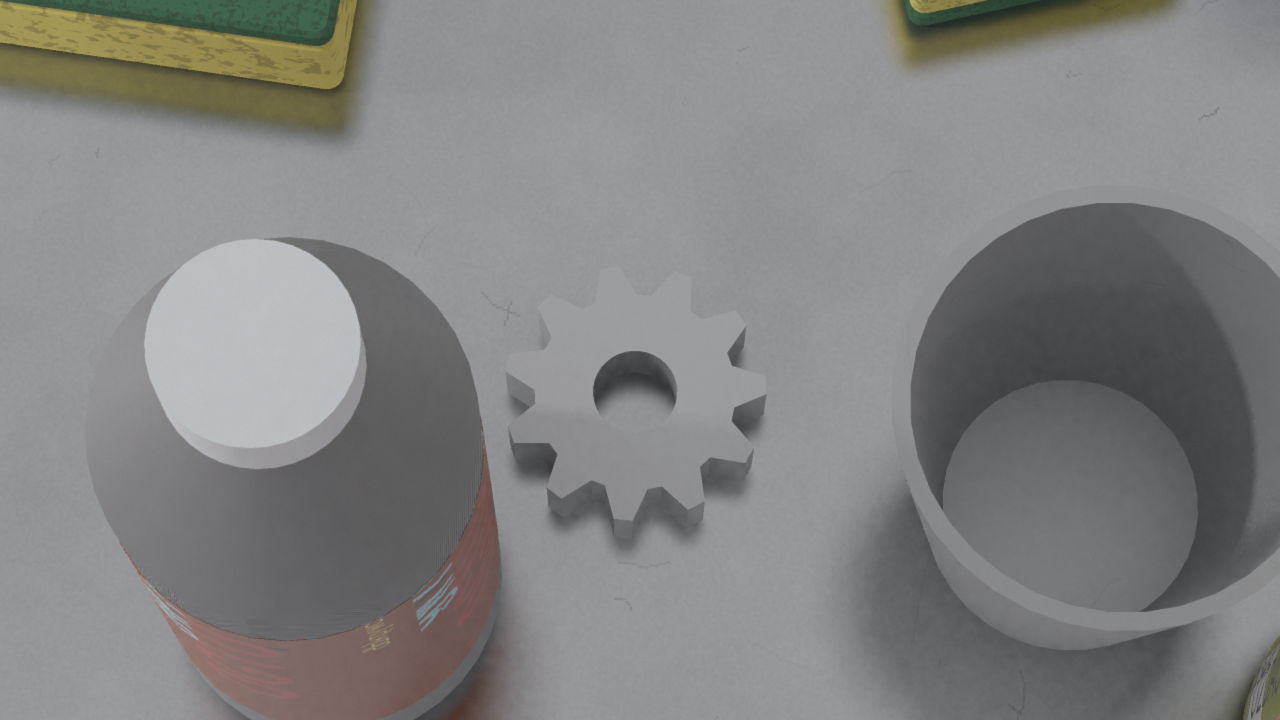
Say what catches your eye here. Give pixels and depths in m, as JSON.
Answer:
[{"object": "bottle", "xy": [301, 480], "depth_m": 0.569}]

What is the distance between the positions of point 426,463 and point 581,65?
0.541ft

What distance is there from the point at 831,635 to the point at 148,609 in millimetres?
122

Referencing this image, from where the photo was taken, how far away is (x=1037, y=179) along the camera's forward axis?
73.0cm

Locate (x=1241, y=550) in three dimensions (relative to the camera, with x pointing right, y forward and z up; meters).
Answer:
(0.101, 0.665, -0.032)

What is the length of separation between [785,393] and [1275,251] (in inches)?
4.32

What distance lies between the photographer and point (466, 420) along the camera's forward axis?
59.7 cm

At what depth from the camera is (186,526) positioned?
0.58 m

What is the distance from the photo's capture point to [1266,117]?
0.73 meters

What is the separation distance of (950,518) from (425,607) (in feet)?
0.41

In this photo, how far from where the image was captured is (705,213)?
2.388 feet

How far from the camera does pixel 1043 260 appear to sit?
0.66m

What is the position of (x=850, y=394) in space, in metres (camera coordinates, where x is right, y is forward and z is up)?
(0.038, 0.719, -0.006)

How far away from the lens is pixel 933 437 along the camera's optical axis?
0.68 meters

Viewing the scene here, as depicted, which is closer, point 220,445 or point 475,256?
point 220,445

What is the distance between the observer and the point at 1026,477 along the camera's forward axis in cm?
71.2

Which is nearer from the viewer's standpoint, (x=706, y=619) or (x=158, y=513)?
(x=158, y=513)

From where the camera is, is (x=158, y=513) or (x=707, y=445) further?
(x=707, y=445)
